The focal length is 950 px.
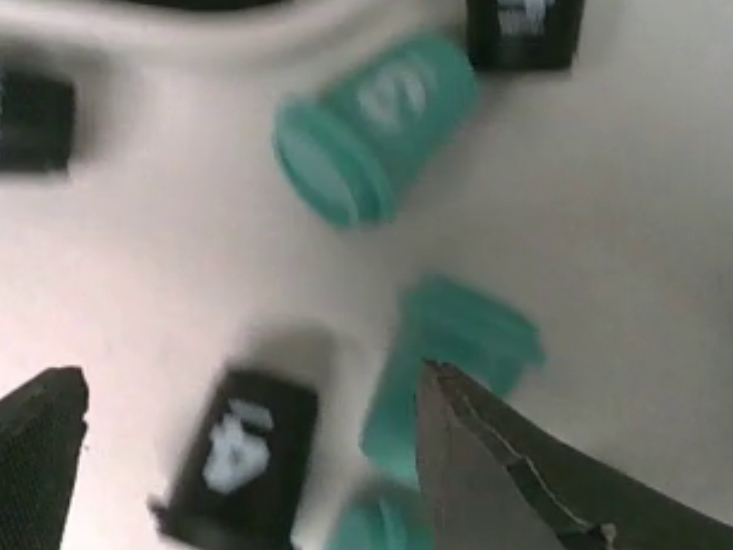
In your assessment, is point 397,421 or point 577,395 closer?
point 397,421

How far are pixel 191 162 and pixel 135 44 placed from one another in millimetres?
63

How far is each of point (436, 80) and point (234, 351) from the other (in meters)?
0.081

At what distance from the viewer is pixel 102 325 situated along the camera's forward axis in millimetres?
230

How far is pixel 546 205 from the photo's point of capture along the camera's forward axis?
0.243 metres

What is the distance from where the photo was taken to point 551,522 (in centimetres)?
8.8

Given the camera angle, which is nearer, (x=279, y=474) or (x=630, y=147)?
(x=279, y=474)

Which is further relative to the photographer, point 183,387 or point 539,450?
point 183,387

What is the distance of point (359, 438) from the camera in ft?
0.770

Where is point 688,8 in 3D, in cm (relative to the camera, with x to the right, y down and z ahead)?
(8.0, -6.7, 24.9)

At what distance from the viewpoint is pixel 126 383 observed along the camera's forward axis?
9.05 inches

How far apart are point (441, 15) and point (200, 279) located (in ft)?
0.294

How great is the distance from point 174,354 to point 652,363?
4.66 inches

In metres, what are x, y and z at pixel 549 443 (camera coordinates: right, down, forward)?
(0.021, 0.019, 0.111)

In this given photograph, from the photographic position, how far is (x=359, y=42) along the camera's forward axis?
0.786 ft

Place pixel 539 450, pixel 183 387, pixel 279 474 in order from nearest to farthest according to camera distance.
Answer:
pixel 539 450 < pixel 279 474 < pixel 183 387

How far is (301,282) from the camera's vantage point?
0.235 meters

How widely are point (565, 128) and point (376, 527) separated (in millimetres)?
109

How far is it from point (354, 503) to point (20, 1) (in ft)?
0.457

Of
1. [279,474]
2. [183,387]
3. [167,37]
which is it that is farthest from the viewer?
[183,387]

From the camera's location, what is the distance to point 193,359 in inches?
9.12

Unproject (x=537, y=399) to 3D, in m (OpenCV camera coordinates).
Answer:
(0.041, 0.031, 0.240)

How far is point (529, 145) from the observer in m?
0.243
